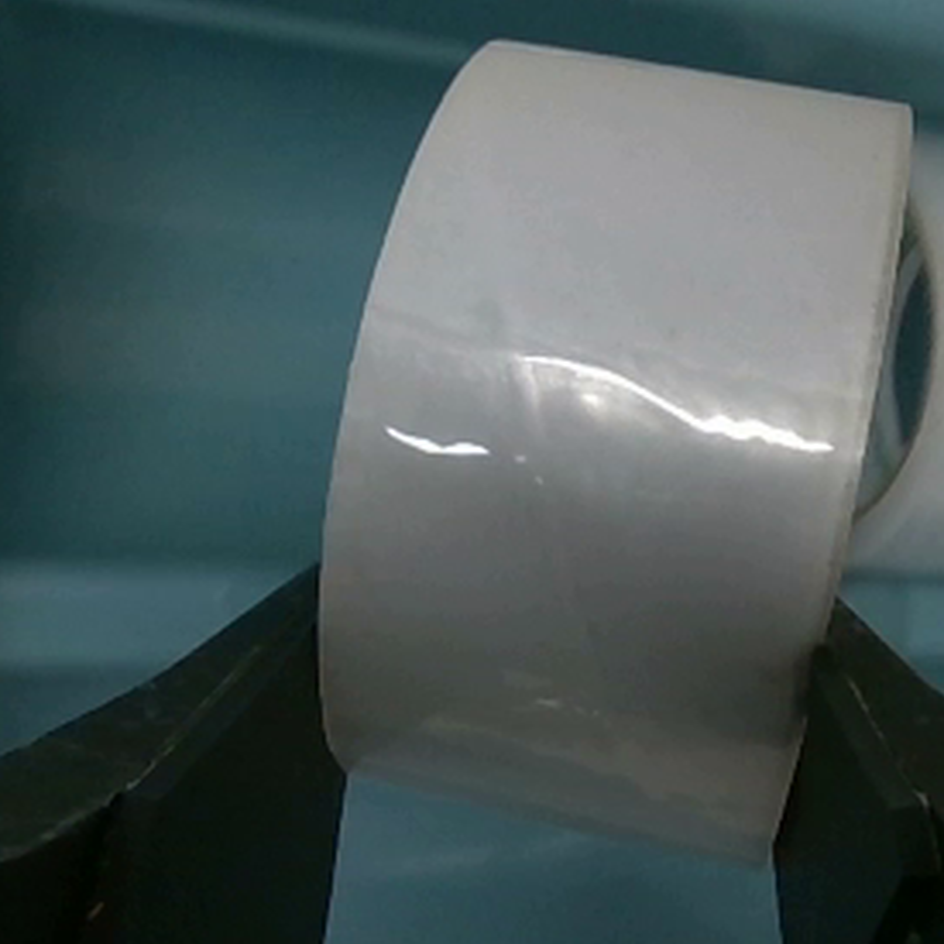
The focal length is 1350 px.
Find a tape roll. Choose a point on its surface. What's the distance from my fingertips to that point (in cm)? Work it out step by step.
Where the fingertips would meet: pixel (557, 599), depth ≈ 14.9 cm
Tape roll: pixel (605, 403), depth ≈ 12.1 cm
Ahead = object depth − fingertip depth = 12.1 − 14.9 = -2.8 cm
Right of the fingertips ≈ 0.5 cm
Down from the fingertips ≈ -2.1 cm
Distance = √(ahead² + right² + down²) = √((-2.8)² + 0.5² + (-2.1)²) = 3.5 cm
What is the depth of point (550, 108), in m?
0.14
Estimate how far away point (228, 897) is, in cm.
9.6
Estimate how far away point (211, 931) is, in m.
0.09
